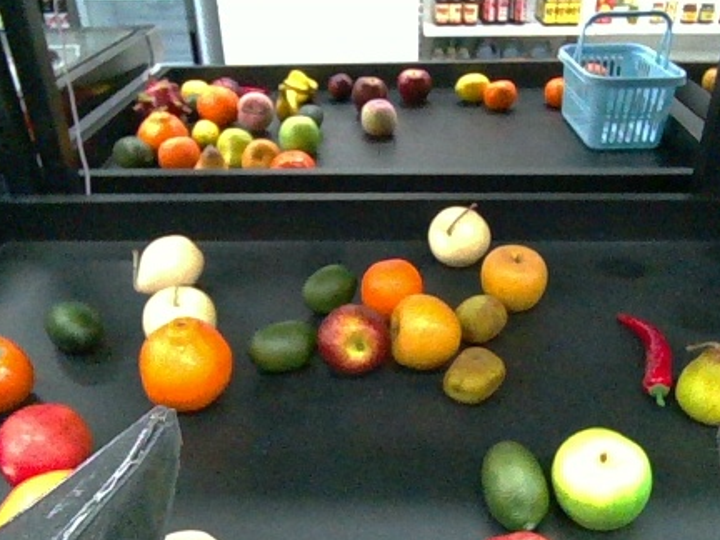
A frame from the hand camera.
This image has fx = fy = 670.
1. In this picture, how far from the camera is the spot at pixel 415,235?
Approx. 1071 mm
2. What's the depth of the blue basket at 622,94 in this frame?
Approx. 1356 mm
3. Give the 3D distance separating the pear at 717,385 and the green apple at 600,477.
Approx. 203 mm
4. is the camera less than 2600 mm away from the spot at pixel 32,119
Write 1 for yes and 0 for no.
1
5. camera to the green apple at 600,477 distance pls
Approx. 546 mm
6. distance from camera to the pear at 717,385?
Approx. 656 mm
7. If you measured from the camera, would the spot at pixel 279,119 or the spot at pixel 320,429 be closer?
The spot at pixel 320,429
8. Give the depth of the spot at pixel 115,139 relative to the camera.
Approx. 1571 mm
